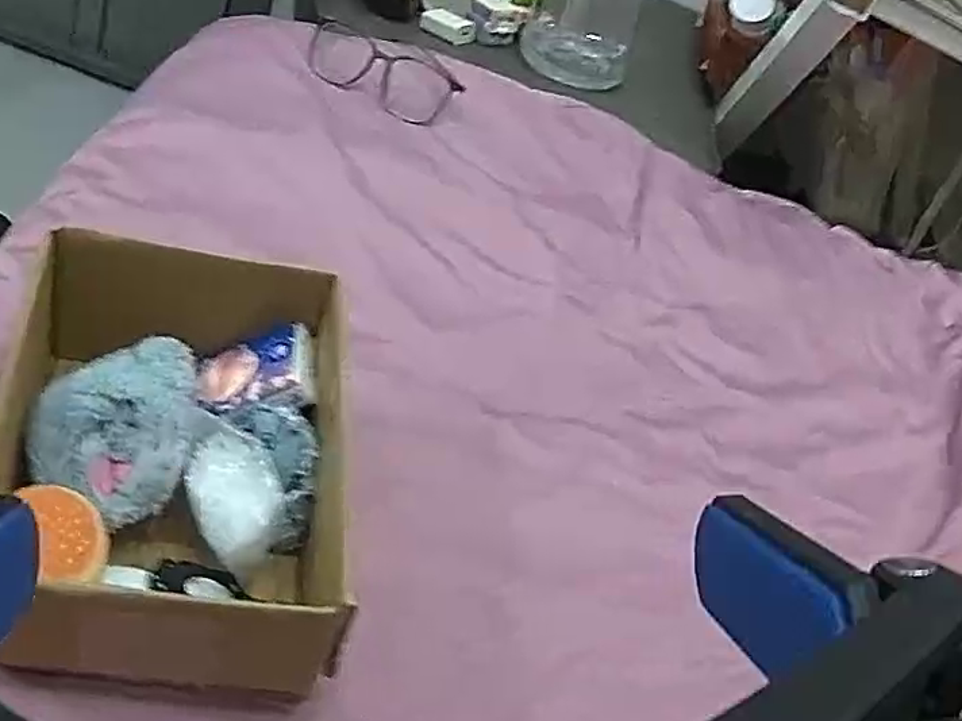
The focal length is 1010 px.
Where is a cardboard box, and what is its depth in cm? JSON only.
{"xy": [107, 293], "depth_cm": 52.6}
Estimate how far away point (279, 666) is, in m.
0.40
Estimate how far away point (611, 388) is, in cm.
64.6
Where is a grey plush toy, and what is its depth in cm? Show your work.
Pixel: (114, 427)
Edge pixels: (56, 379), (186, 461)
Span in the image = √((186 - 56)² + (461 - 379)²) = 154 px
Physical span ≈ 7.3 cm
Depth = focal length · physical span / span in the image = 1010 · 7.3 / 154 = 47.9 cm
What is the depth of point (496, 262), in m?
0.72
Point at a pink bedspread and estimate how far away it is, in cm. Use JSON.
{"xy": [595, 342], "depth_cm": 67.8}
